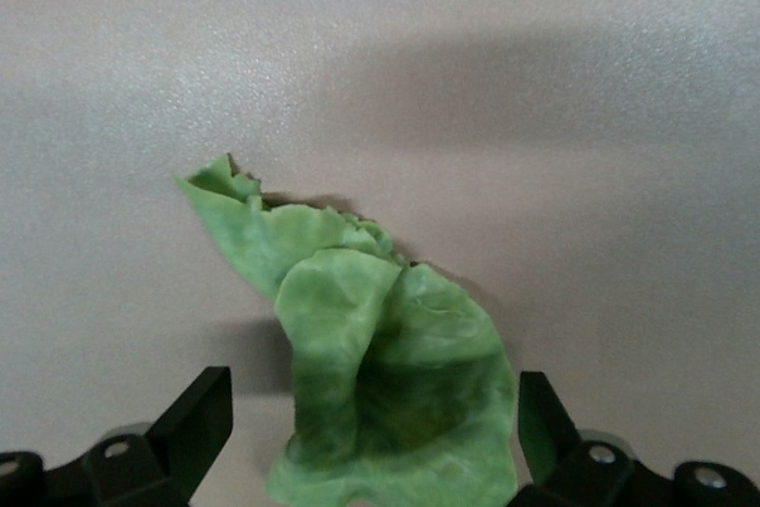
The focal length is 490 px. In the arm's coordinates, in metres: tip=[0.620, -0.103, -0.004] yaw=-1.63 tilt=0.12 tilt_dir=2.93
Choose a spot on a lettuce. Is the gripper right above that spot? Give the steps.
Lettuce: at (378, 381)
Spot straight below the gripper: (376, 394)
Offset right in the image ≈ 0.001 m
Offset up in the image ≈ 0.011 m
Image right, in the arm's axes = (cos(yaw), sin(yaw)) = (cos(-1.63), sin(-1.63)) = (-0.059, -0.998)
Image up, in the arm's axes = (-sin(yaw), cos(yaw)) = (0.998, -0.059)
Move = offset right × image right + offset up × image up = 0.001 × (-0.059, -0.998) + 0.011 × (0.998, -0.059) = (0.011, -0.002) m
Target = tip + move = (0.620, -0.103) + (0.011, -0.002) = (0.631, -0.105) m
Distance to move = √(0.011² + (-0.002)²) = 0.011 m
Lined up (within 0.02 m)? 0.011 < 0.02, so yes
